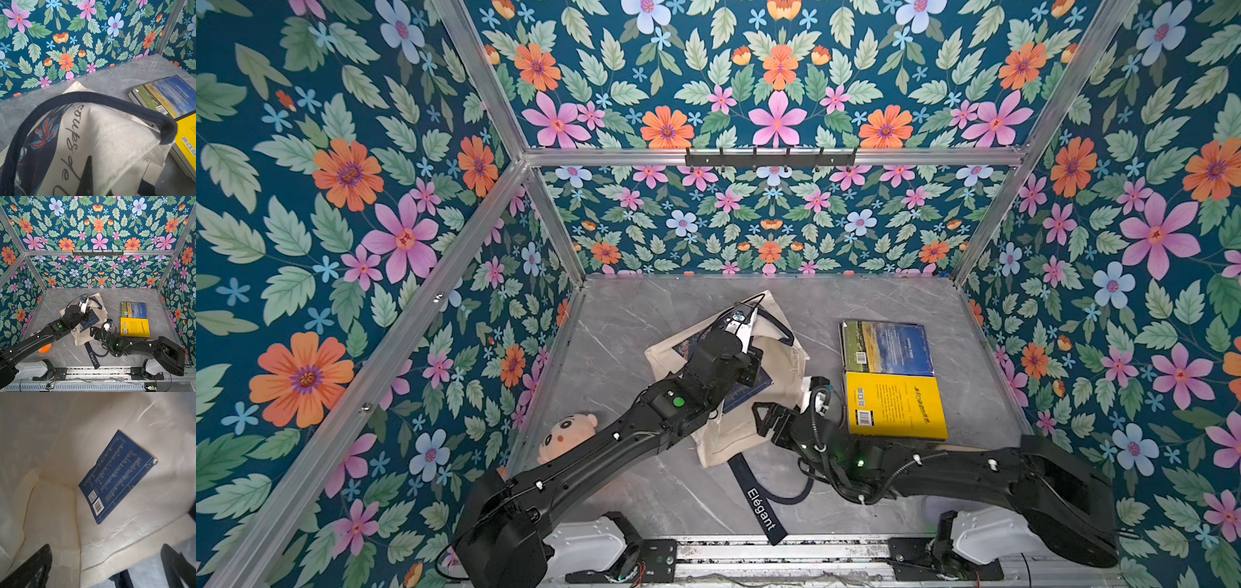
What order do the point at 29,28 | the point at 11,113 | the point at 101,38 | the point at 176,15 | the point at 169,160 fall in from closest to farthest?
1. the point at 169,160
2. the point at 29,28
3. the point at 11,113
4. the point at 101,38
5. the point at 176,15

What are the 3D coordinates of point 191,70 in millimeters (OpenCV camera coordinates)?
(492, -133, 584)

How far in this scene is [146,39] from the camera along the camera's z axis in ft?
1.99

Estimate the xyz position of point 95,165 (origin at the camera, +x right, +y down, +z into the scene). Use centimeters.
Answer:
(-0.2, 4.3, 7.3)

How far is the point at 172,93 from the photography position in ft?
1.29

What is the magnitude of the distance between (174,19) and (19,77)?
77.7cm

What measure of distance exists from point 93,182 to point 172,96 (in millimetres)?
418

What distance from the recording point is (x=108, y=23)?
459 mm

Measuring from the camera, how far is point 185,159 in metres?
0.27

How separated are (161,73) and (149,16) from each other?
0.26 metres

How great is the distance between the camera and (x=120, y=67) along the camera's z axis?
60.5cm

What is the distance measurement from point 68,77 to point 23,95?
209mm

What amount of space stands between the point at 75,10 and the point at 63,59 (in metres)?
0.18

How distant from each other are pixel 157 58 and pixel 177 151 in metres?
0.51

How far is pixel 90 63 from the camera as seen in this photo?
0.55 m

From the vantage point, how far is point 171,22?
574mm

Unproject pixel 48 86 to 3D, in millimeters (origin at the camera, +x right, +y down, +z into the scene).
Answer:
(-237, -52, 517)

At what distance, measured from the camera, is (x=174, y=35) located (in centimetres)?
60.0

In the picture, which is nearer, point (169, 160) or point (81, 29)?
point (169, 160)

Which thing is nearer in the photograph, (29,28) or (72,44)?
(29,28)

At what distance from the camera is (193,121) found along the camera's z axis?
1.050ft

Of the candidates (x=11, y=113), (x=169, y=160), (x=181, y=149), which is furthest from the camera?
(x=11, y=113)

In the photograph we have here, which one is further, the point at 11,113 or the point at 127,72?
the point at 127,72
